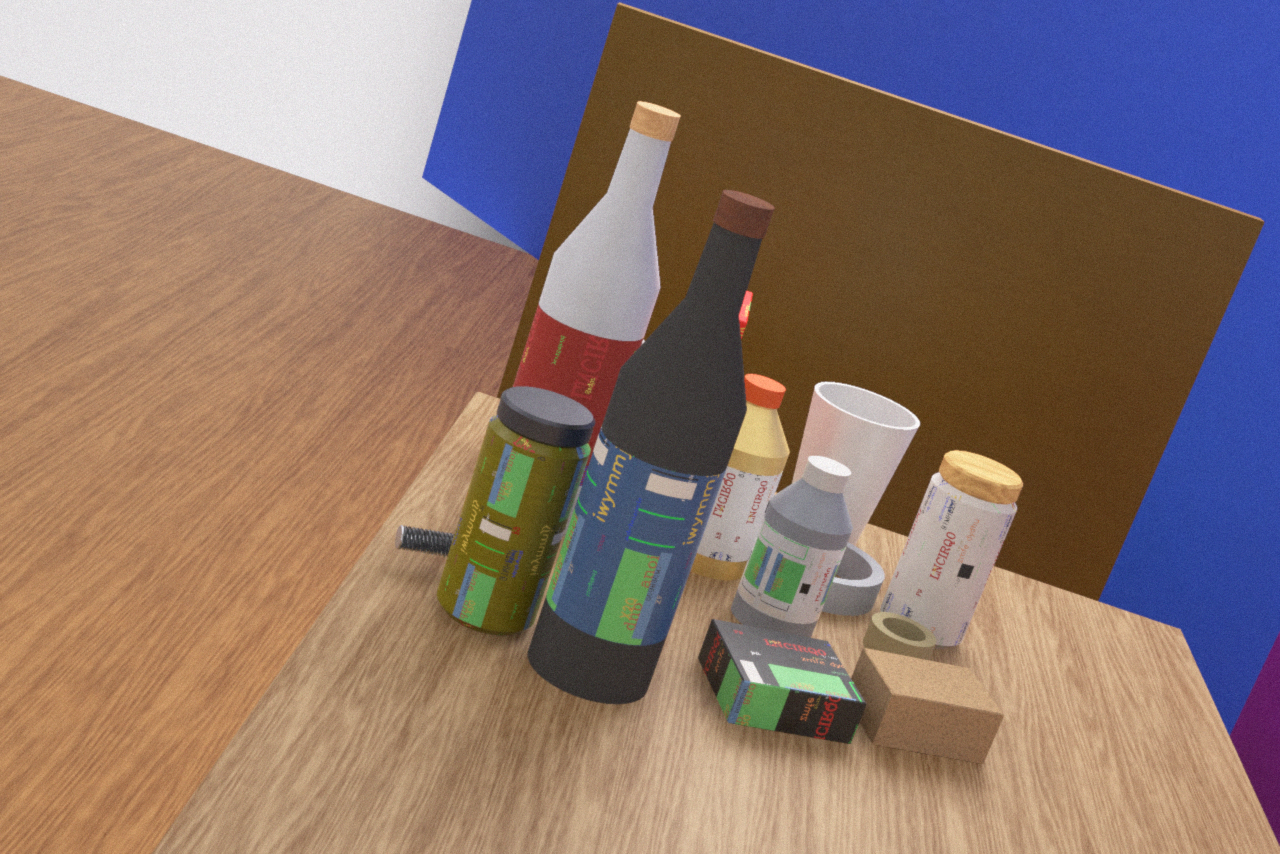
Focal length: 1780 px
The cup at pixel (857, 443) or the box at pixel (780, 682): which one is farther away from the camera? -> the cup
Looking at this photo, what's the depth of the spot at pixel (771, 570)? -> 1.19 metres
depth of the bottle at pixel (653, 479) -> 0.99 metres
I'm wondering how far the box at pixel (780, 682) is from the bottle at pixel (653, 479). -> 0.16 metres
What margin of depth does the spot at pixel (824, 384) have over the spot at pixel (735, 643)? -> 0.30 metres
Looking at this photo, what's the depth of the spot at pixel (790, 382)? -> 1.76 metres
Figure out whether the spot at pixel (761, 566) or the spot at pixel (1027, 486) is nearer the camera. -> the spot at pixel (761, 566)
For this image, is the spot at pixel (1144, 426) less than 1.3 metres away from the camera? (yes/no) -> no
